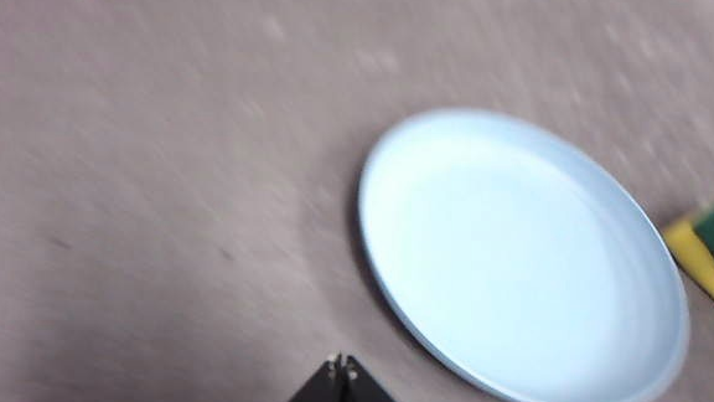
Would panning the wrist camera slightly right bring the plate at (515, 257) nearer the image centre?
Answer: yes
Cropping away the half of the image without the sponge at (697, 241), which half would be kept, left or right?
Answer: right
